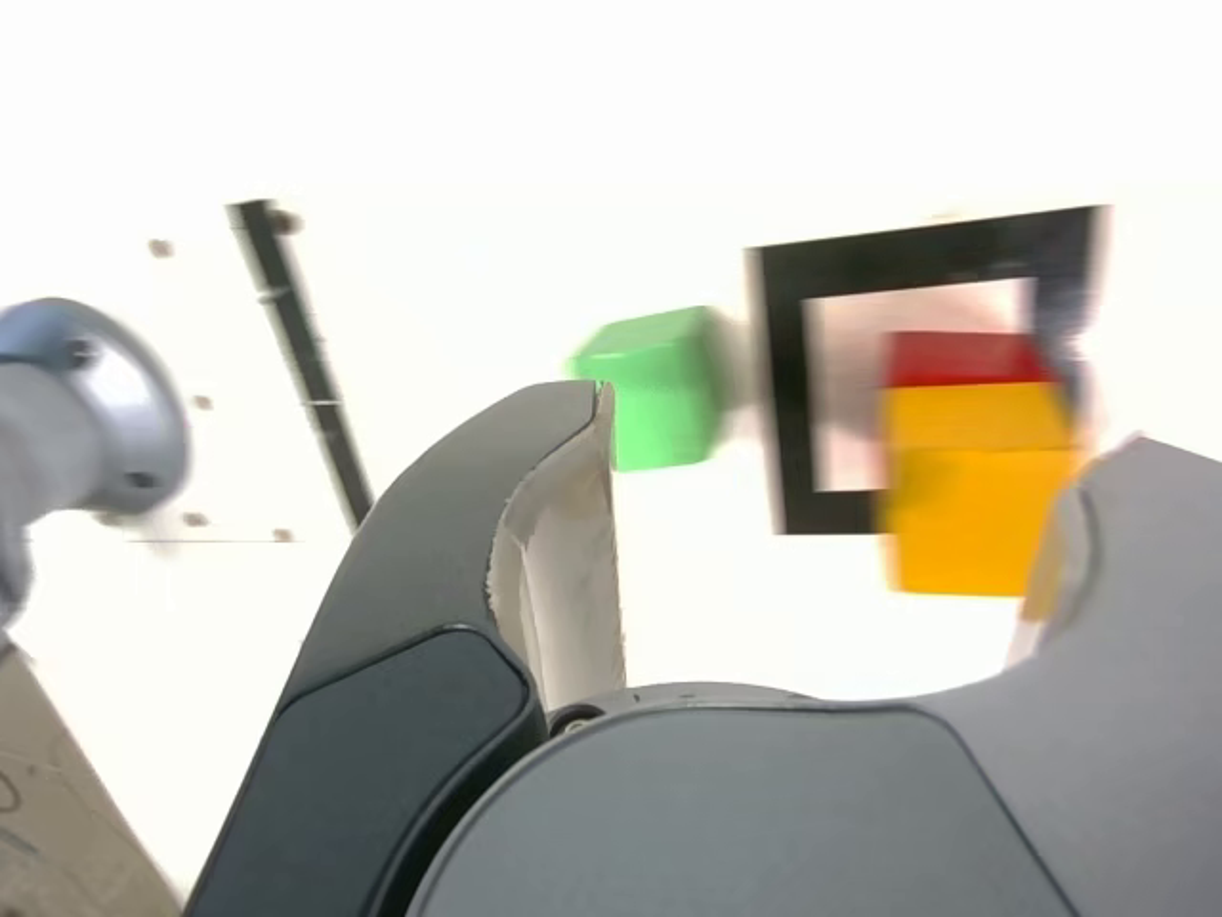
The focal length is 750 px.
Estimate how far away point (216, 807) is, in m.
0.485
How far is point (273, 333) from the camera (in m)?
0.302
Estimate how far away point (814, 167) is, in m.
0.222
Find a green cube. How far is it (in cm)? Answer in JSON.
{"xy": [659, 358], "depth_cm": 21.9}
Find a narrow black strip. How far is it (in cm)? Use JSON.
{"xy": [256, 234], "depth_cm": 28.4}
